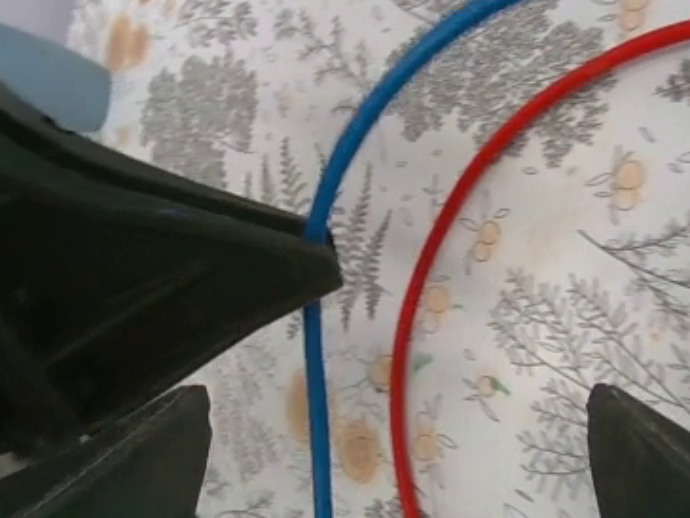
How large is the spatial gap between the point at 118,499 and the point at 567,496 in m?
0.18

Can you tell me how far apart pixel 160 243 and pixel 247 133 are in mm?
256

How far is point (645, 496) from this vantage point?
0.353ft

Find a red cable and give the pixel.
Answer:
(400, 412)

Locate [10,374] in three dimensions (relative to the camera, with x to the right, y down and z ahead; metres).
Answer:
(-0.076, 0.027, 0.174)

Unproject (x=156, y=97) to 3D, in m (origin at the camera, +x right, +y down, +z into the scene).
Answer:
(-0.129, -0.110, 0.530)

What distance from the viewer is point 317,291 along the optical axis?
0.684ft

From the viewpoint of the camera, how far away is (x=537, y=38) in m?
0.28

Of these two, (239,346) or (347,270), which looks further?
(239,346)

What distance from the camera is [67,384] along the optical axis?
0.607ft

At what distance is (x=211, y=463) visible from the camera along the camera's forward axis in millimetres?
432

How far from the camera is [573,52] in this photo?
262mm

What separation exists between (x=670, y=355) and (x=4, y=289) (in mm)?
185

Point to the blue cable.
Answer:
(319, 469)

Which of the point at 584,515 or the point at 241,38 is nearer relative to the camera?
the point at 584,515

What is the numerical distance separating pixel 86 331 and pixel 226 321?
3.5 cm

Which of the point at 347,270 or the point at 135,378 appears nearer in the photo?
the point at 135,378

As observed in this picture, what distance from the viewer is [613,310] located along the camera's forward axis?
239mm

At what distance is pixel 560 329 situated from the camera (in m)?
0.26
